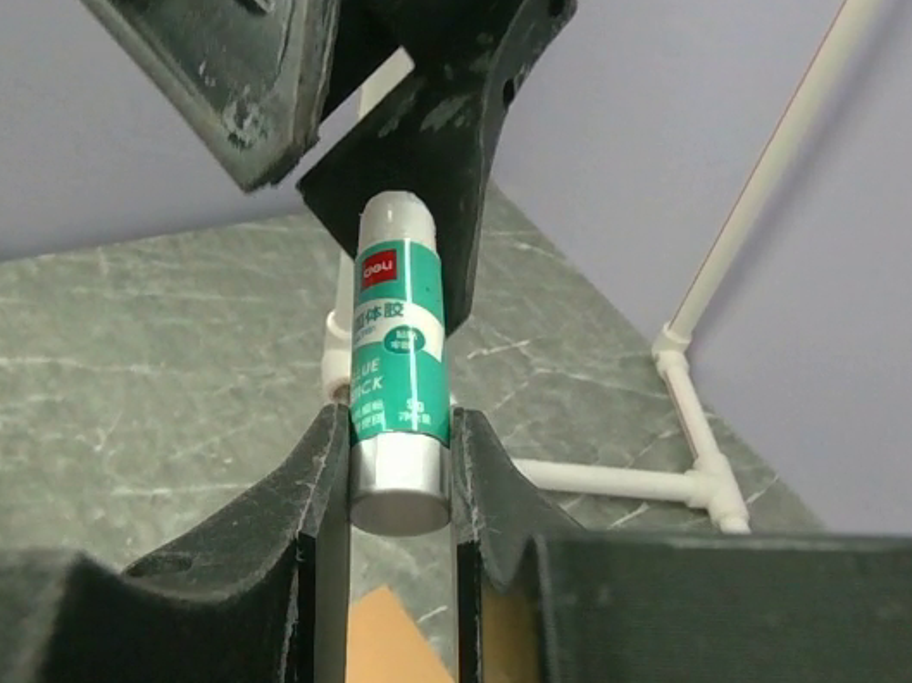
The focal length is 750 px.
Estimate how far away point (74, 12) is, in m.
0.649
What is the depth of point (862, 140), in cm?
63.1
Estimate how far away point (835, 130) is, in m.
0.650
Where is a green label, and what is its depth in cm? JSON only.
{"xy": [399, 376], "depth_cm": 14.0}
